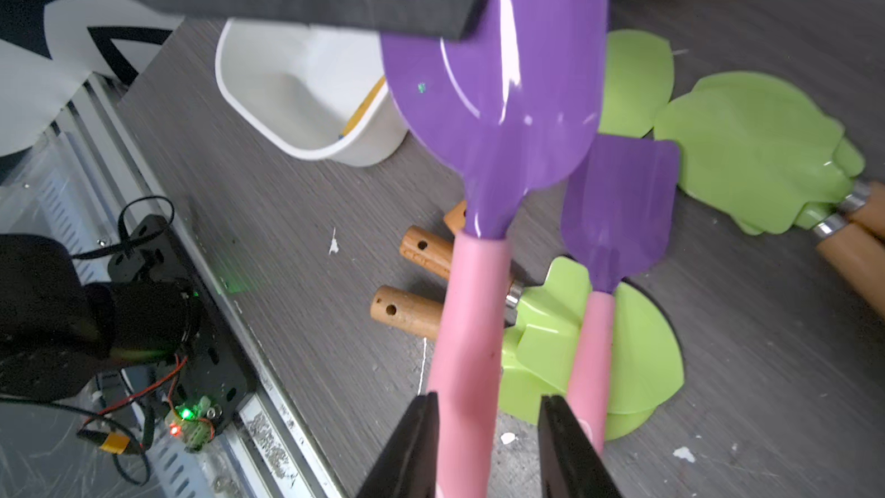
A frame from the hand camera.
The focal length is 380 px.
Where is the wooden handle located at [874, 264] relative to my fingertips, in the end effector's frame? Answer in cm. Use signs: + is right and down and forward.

[19.0, 2.5, 9.5]

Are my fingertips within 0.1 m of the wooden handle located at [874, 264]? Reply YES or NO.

NO

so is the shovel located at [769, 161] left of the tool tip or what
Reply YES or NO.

NO

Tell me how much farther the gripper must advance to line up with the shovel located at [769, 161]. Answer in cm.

14.1

